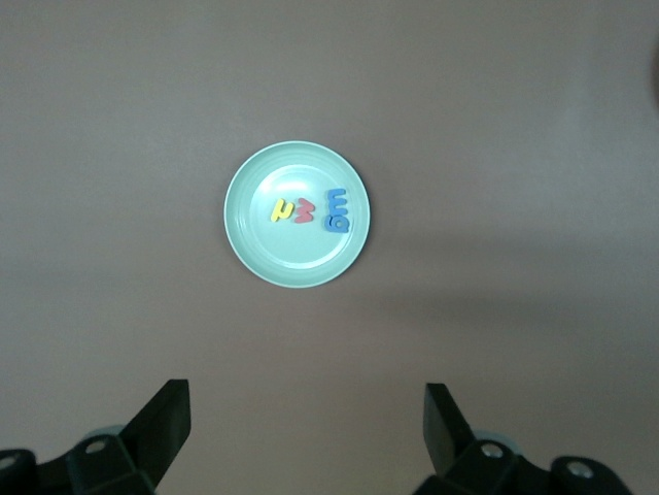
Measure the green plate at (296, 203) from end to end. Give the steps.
Real span ≈ 19.9 cm
Edges: (297, 141), (297, 287)
Span in the image = 287 − 141 = 146 px
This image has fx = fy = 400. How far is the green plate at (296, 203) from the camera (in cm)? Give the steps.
Depth = focal length × real span / span in the image = 400 × 19.9 / 146 = 54.5 cm
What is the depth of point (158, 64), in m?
0.548
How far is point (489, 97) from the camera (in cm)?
54.0
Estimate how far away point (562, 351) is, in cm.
58.7
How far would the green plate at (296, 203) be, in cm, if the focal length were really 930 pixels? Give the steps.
Depth = focal length × real span / span in the image = 930 × 19.9 / 146 = 126.8 cm
